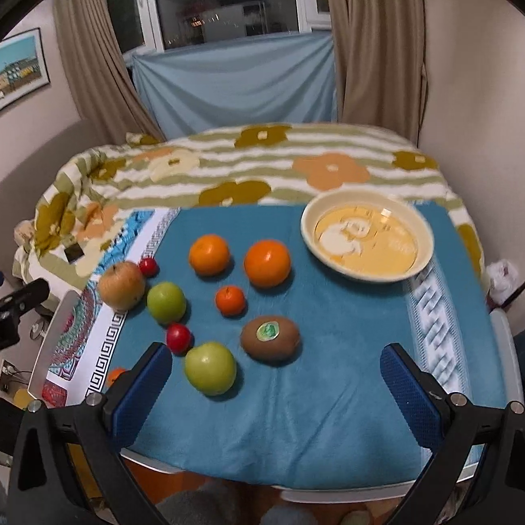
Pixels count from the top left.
1. Which side should I shove the russet apple @ (120,285) from, right or left, so it slides out of the frame across the closer side edge?
Right
2. For the small red fruit @ (178,338) to be kept by the crop, which half of the frame should be trimmed off, right or left?
Right
